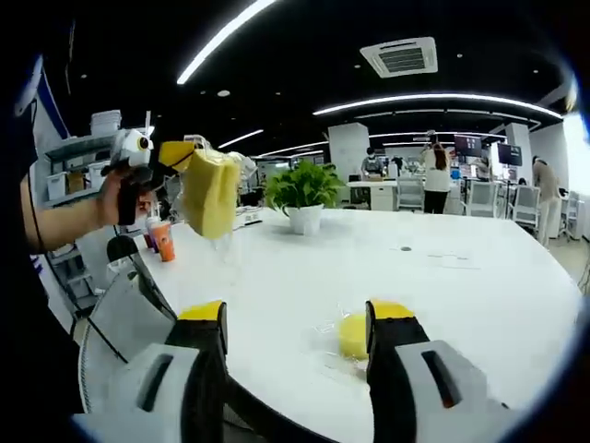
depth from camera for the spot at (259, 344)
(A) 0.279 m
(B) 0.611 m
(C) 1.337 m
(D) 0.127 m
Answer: A
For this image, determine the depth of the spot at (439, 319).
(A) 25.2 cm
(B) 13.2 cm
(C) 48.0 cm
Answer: A
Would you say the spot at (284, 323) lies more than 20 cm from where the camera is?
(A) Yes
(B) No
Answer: A
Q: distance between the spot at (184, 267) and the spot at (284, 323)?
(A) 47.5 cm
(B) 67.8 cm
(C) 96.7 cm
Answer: A
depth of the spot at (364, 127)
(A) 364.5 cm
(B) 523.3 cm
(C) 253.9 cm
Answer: B
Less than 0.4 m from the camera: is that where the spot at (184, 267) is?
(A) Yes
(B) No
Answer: B
